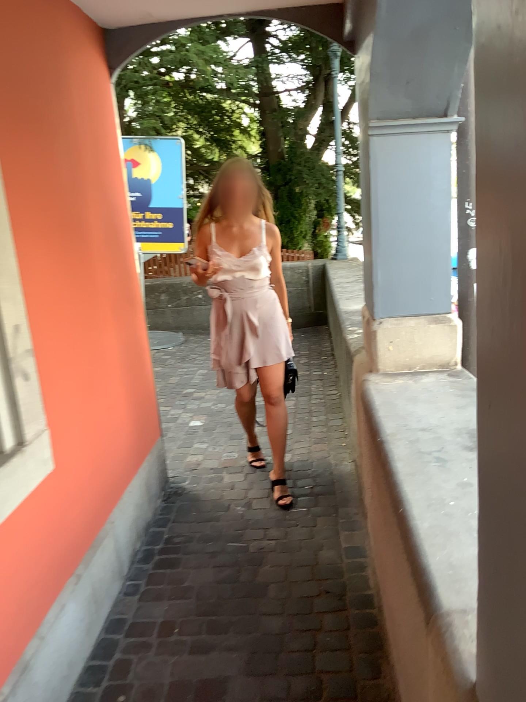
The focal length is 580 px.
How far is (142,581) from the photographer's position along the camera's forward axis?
2.31 metres

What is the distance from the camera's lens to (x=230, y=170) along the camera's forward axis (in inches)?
102

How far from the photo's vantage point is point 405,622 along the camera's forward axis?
1290 millimetres

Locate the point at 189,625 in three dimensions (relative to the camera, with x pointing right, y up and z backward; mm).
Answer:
(-262, -964, -2041)

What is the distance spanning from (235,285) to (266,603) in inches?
54.4

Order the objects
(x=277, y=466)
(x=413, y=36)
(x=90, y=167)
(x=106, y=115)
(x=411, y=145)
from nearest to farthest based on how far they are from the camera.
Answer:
(x=413, y=36) → (x=411, y=145) → (x=90, y=167) → (x=106, y=115) → (x=277, y=466)

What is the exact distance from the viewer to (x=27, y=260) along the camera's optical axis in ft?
5.71

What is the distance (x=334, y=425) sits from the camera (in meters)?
3.79

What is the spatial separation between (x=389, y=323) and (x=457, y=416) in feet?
1.88

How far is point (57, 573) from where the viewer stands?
71.5 inches

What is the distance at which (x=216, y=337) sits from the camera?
2852 mm

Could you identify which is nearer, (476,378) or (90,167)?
(476,378)

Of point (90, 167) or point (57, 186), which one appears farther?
point (90, 167)

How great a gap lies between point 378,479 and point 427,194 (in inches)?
44.3

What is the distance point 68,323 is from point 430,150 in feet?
4.77

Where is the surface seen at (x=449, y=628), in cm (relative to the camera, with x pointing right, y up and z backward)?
(31, -46, -97)

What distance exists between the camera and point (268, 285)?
2.82 metres

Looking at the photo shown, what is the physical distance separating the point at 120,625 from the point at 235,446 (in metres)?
1.56

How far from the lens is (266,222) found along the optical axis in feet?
9.26

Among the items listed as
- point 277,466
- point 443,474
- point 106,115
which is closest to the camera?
point 443,474

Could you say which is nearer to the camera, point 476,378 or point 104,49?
point 476,378

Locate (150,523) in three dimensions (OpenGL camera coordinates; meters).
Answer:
(-0.52, -0.80, -2.68)

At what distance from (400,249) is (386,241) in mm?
63
